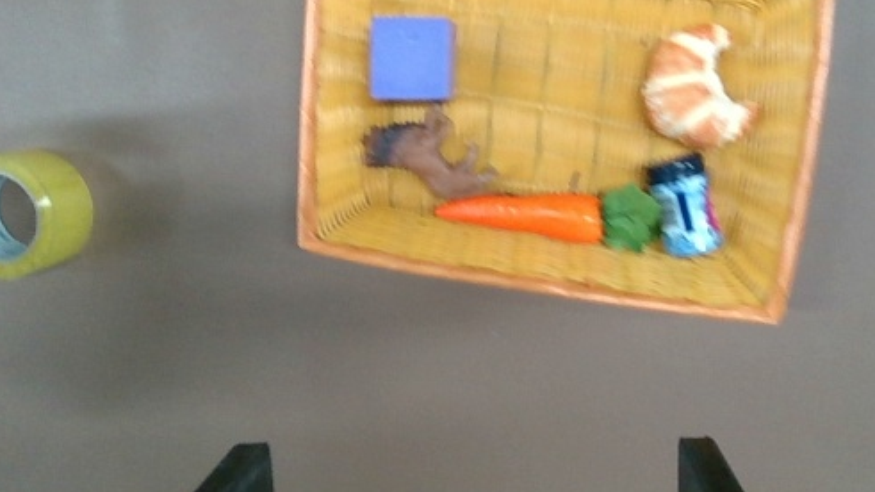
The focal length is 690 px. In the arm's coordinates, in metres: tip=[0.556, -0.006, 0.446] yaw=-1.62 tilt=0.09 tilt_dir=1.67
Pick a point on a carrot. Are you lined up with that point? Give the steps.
Carrot: pixel (553, 214)
Where the gripper would land: (553, 206)
Gap right in the image ~ 0.000 m
Gap up in the image ~ -0.007 m
Image right, in the arm's axes = (cos(yaw), sin(yaw)) = (cos(-1.62), sin(-1.62)) = (-0.049, -0.999)
Image up, in the arm's axes = (-sin(yaw), cos(yaw)) = (0.999, -0.049)
Move = gap right * image right + gap up * image up = 0.000 * (-0.049, -0.999) + (-0.007) * (0.999, -0.049) = (-0.007, 0.000) m
New position = tip + move = (0.556, -0.006) + (-0.007, 0.000) = (0.549, -0.006) m
Distance to move = sqrt((-0.007)**2 + 0.000**2) = 0.007 m
Lined up (within 0.02 m)? 0.007 < 0.02, so yes
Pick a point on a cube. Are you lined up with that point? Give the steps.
Cube: pixel (410, 49)
Where the gripper would land: (553, 206)
Gap right in the image ~ -0.107 m
Gap up in the image ~ 0.126 m
Image right, in the arm's axes = (cos(yaw), sin(yaw)) = (cos(-1.62), sin(-1.62)) = (-0.049, -0.999)
Image up, in the arm's axes = (-sin(yaw), cos(yaw)) = (0.999, -0.049)
Move = gap right * image right + gap up * image up = -0.107 * (-0.049, -0.999) + 0.126 * (0.999, -0.049) = (0.131, 0.101) m
New position = tip + move = (0.556, -0.006) + (0.131, 0.101) = (0.687, 0.095) m
Distance to move = sqrt(0.131**2 + 0.101**2) = 0.165 m
Lined up (within 0.02 m)? 0.165 >= 0.02, so no
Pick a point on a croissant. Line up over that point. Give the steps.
Croissant: pixel (692, 111)
Where the gripper would land: (553, 206)
Gap right in the image ~ 0.109 m
Gap up in the image ~ 0.077 m
Image right, in the arm's axes = (cos(yaw), sin(yaw)) = (cos(-1.62), sin(-1.62)) = (-0.049, -0.999)
Image up, in the arm's axes = (-sin(yaw), cos(yaw)) = (0.999, -0.049)
Move = gap right * image right + gap up * image up = 0.109 * (-0.049, -0.999) + 0.077 * (0.999, -0.049) = (0.072, -0.113) m
New position = tip + move = (0.556, -0.006) + (0.072, -0.113) = (0.628, -0.119) m
Distance to move = sqrt(0.072**2 + (-0.113)**2) = 0.134 m
Lined up already (within 0.02 m)? 0.134 >= 0.02, so no
